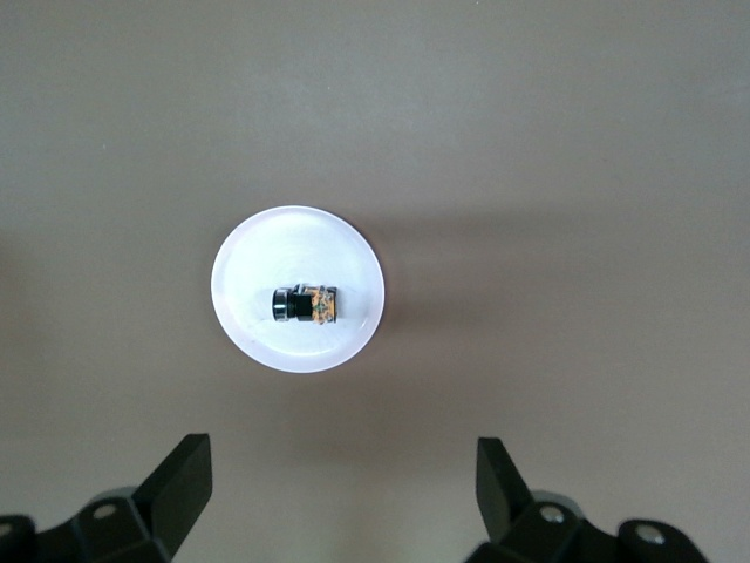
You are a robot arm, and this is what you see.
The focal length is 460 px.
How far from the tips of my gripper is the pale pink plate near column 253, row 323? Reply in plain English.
approx 0.370 m
